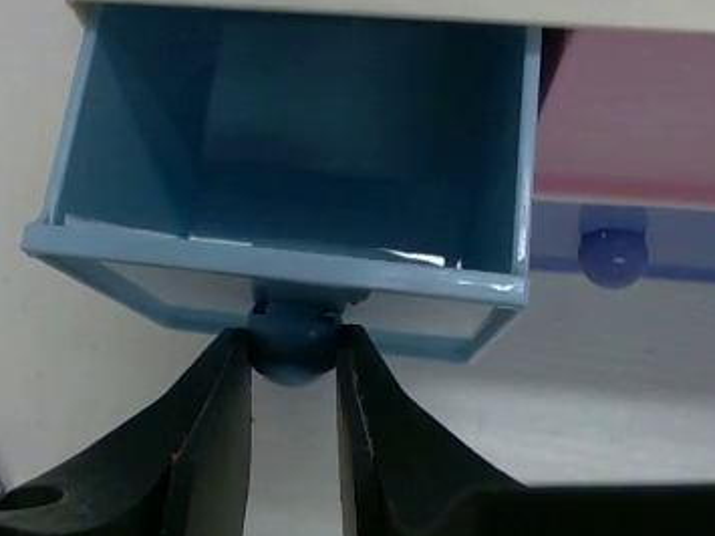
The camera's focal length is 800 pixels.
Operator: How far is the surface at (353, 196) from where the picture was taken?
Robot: The depth is 15.8 cm.
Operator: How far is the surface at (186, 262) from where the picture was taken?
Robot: The depth is 11.1 cm.
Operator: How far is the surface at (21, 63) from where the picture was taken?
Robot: The depth is 29.7 cm.
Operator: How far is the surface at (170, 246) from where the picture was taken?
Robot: The depth is 11.2 cm.
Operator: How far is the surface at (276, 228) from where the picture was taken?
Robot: The depth is 15.8 cm.
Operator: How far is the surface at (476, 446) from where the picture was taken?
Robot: The depth is 25.6 cm.
